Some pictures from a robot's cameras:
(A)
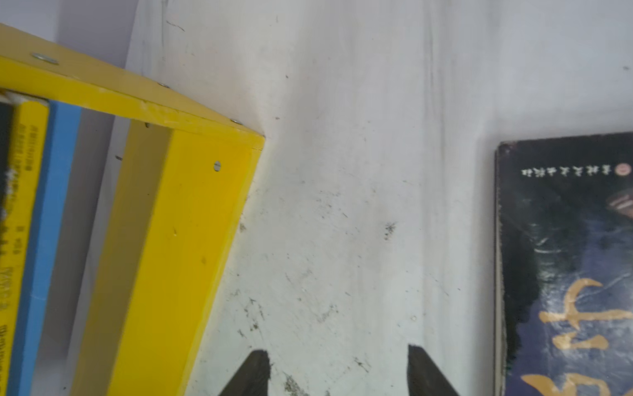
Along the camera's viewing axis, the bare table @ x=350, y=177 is 216mm out.
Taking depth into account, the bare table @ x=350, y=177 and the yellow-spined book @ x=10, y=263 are 196mm apart.
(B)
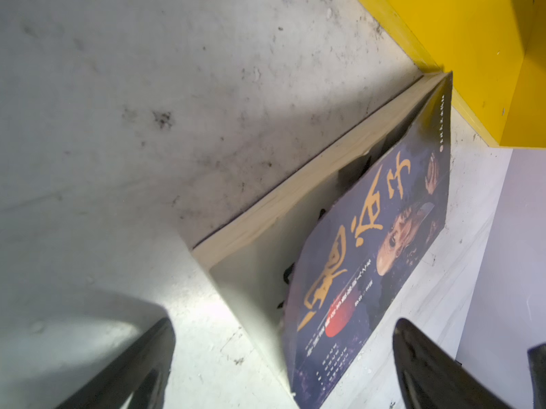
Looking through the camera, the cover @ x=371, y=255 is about 151mm away.
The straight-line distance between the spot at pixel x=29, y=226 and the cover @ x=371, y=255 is 160mm.
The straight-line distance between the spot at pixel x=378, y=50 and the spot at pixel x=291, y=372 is 178mm.
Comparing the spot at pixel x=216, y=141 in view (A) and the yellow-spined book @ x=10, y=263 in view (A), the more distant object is the spot at pixel x=216, y=141 in view (A).
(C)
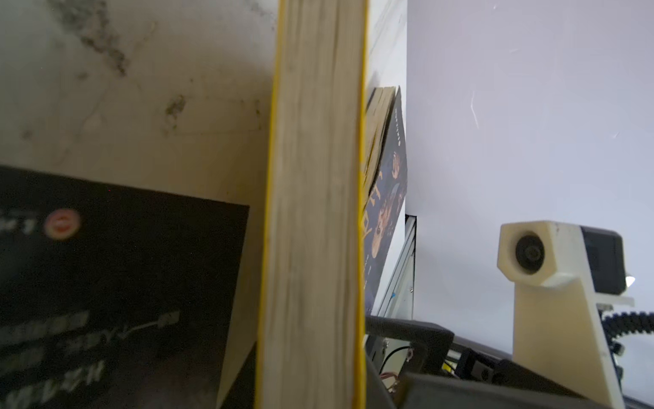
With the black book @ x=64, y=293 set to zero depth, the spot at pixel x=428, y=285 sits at 570mm.
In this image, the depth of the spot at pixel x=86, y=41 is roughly 70mm.
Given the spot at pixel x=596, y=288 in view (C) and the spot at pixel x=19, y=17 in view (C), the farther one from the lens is the spot at pixel x=596, y=288 in view (C).
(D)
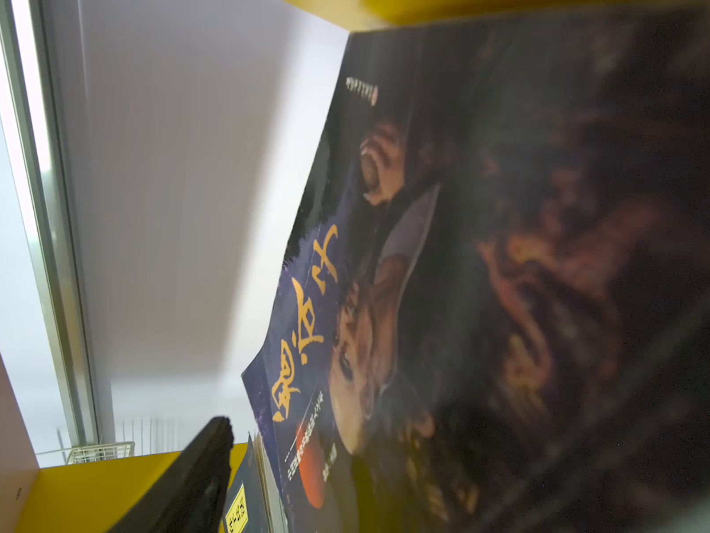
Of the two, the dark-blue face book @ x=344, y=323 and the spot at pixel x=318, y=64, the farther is the spot at pixel x=318, y=64.
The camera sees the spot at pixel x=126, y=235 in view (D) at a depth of 304mm.
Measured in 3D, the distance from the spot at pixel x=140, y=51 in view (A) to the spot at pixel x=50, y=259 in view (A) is 301mm.
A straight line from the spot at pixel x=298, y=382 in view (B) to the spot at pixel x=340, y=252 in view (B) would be 68mm long.
